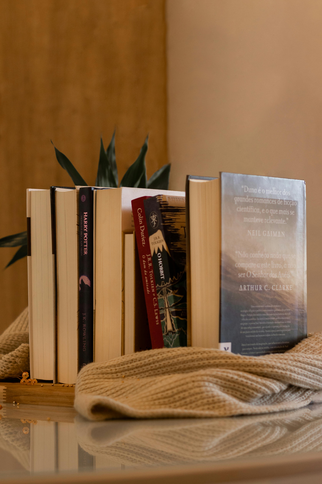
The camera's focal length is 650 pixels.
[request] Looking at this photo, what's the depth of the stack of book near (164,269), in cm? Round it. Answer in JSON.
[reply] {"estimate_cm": 76}
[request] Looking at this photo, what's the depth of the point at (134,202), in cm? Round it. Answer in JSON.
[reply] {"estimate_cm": 78}
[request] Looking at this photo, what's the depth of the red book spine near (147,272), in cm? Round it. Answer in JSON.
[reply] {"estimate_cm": 78}
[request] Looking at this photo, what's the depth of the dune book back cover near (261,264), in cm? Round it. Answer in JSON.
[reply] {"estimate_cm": 73}
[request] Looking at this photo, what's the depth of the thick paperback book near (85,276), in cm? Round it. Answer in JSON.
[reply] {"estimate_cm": 80}
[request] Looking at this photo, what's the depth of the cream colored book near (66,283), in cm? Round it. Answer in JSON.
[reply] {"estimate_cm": 82}
